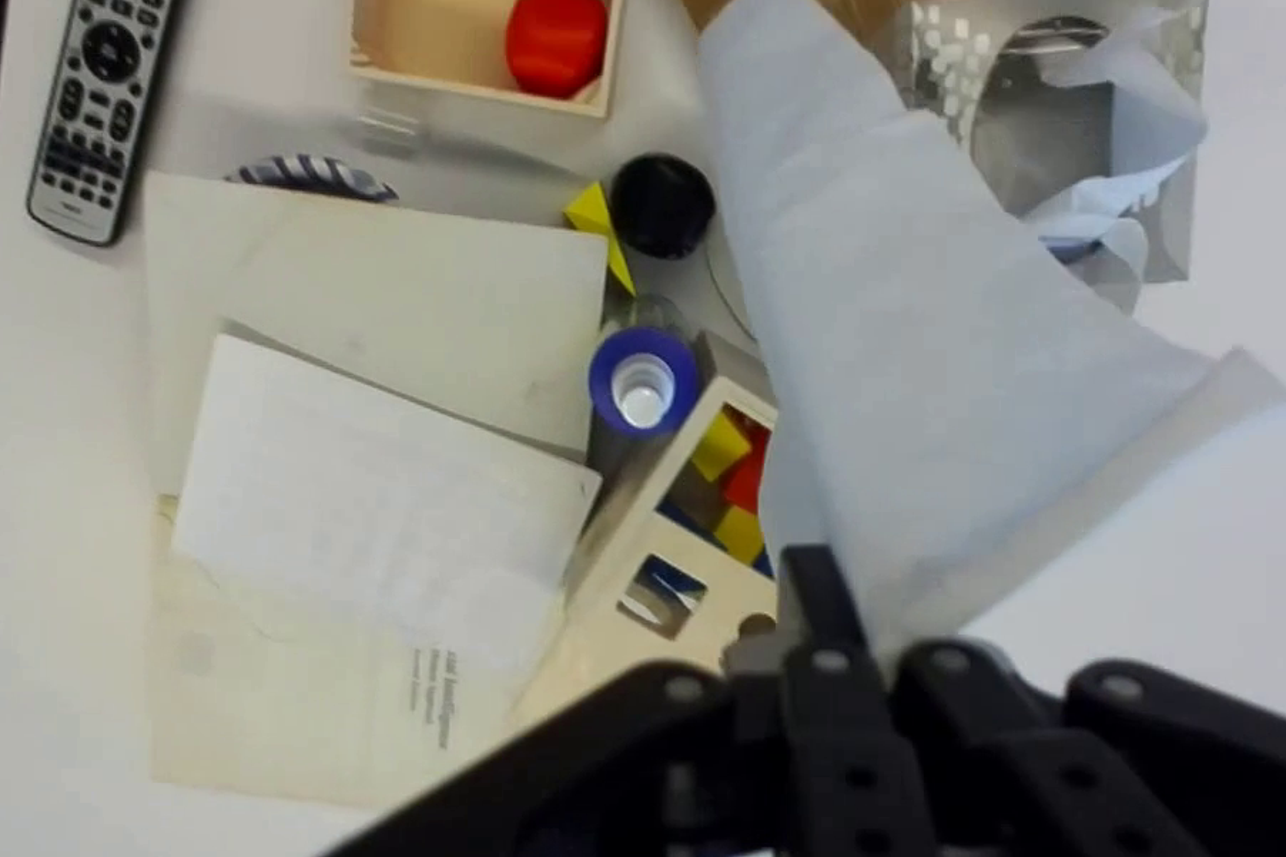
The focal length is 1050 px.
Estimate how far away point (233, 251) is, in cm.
54.4
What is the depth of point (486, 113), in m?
0.571
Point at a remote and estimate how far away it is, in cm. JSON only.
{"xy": [117, 29], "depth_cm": 55.1}
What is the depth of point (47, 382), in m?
0.625
